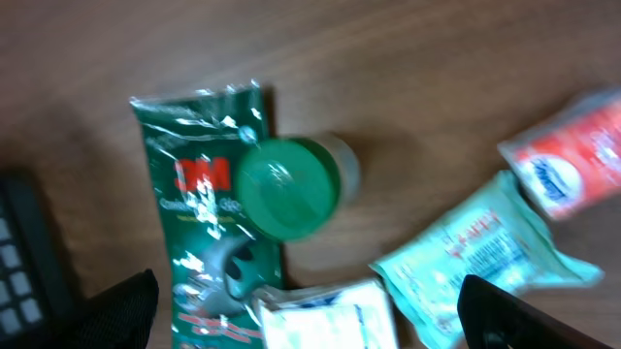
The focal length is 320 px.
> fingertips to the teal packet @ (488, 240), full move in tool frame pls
Right by 11.9cm, then down by 5.5cm, then forward by 9.8cm.
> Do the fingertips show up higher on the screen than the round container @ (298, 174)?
No.
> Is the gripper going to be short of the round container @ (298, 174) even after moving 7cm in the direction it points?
Yes.
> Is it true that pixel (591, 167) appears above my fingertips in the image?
Yes.
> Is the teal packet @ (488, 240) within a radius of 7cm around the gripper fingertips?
No.
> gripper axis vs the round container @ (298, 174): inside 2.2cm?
Yes.
